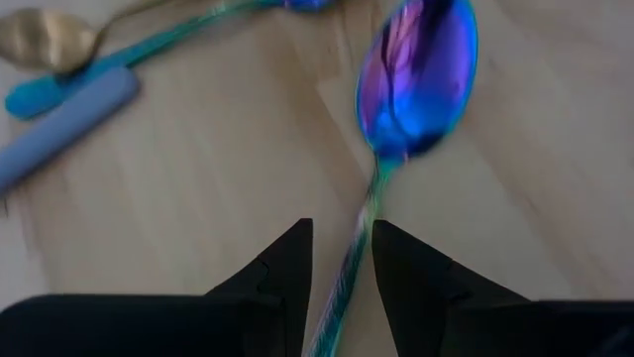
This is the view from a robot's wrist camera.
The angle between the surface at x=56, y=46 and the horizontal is 33 deg.
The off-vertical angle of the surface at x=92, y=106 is 82 deg.
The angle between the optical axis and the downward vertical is 16 deg.
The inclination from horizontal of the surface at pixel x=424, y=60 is 26 deg.
